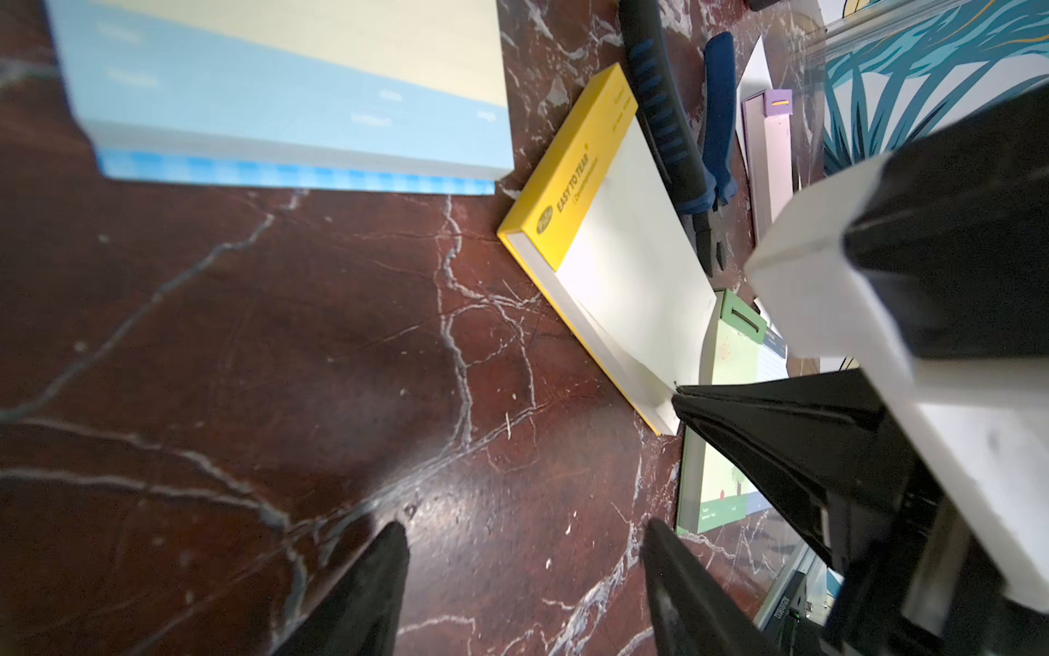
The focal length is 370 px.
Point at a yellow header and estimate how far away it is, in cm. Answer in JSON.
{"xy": [548, 212], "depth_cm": 12.9}
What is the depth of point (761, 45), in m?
0.345
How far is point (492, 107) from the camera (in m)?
0.109
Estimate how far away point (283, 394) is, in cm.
8.7
